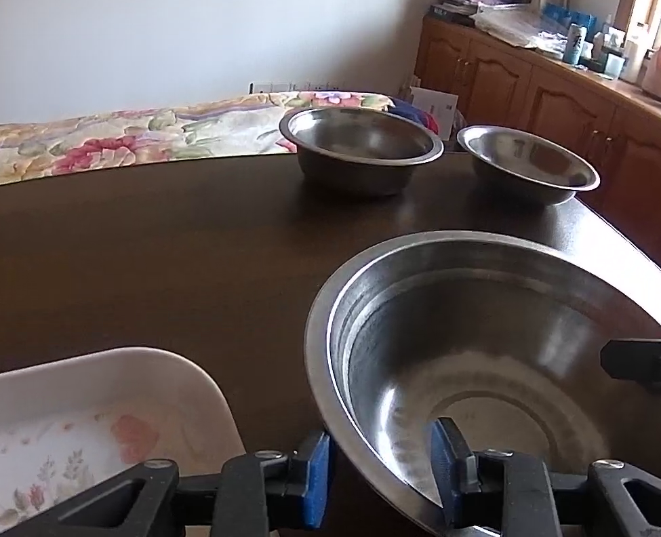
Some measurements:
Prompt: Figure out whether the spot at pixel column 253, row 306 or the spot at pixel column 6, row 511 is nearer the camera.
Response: the spot at pixel column 6, row 511

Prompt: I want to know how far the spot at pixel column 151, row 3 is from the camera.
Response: 168 cm

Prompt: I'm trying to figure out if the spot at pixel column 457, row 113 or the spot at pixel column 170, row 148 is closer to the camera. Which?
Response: the spot at pixel column 170, row 148

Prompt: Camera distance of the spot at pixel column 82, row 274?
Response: 28 cm

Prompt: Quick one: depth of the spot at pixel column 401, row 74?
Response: 219 cm

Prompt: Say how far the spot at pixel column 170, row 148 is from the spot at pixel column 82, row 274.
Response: 87 cm

